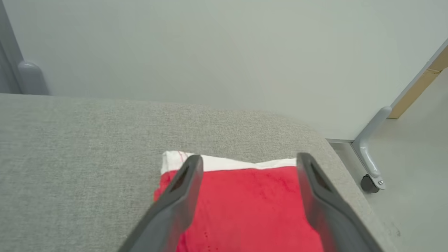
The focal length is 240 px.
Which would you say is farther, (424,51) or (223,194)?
(424,51)

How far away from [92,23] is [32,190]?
39.0 cm

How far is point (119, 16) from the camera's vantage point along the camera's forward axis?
46.8 cm

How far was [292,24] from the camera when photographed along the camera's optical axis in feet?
1.710

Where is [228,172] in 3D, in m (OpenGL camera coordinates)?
(0.004, -0.036, -0.181)

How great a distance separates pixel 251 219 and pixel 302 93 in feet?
1.848

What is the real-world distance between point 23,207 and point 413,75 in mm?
892

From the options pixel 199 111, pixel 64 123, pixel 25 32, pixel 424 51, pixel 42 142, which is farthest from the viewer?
pixel 424 51

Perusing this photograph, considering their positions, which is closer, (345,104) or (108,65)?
(108,65)

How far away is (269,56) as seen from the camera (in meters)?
0.567

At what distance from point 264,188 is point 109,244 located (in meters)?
0.119

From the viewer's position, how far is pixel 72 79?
1.784 feet

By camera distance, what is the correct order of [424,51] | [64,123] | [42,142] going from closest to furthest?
[42,142] < [64,123] < [424,51]

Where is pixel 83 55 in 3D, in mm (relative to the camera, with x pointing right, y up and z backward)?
(-287, 144, -509)

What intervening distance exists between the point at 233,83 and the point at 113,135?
0.405m

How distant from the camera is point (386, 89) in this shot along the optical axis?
695 millimetres

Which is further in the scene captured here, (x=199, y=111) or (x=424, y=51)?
(x=424, y=51)

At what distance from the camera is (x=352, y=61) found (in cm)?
60.9

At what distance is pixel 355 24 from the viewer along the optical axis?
536 millimetres

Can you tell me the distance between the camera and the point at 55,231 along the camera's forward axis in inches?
6.46

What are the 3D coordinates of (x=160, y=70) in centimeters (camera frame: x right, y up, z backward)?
(-14.1, 12.3, -55.6)

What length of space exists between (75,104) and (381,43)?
0.671 meters

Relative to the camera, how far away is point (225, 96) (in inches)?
24.75
